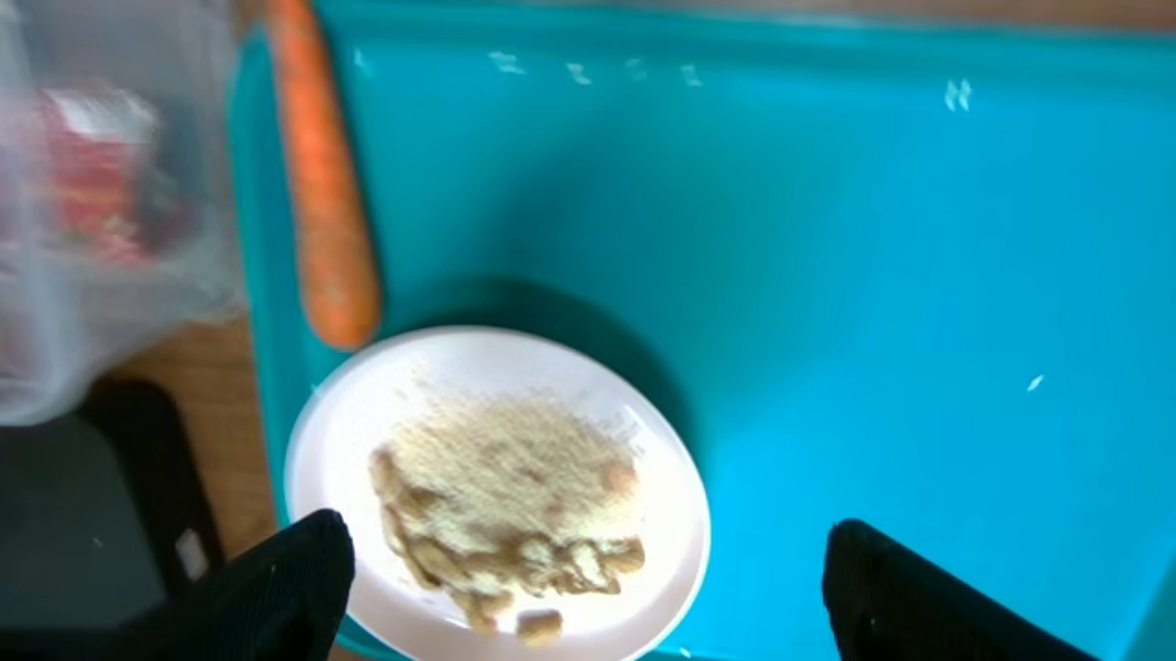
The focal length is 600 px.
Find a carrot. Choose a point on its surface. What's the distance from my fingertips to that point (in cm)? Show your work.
Where the fingertips would meet: at (583, 543), depth ≈ 9.5 cm
Carrot: at (337, 259), depth ≈ 21.9 cm
Forward = object depth - fingertip depth = 21.9 - 9.5 = 12.4 cm
Right of the fingertips ≈ -9.2 cm
Down from the fingertips ≈ -6.0 cm
Distance = √(forward² + right² + down²) = √(12.4² + (-9.2)² + (-6.0)²) = 16.6 cm
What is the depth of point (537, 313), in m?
0.247
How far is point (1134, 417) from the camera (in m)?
0.235
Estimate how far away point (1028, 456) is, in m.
0.245
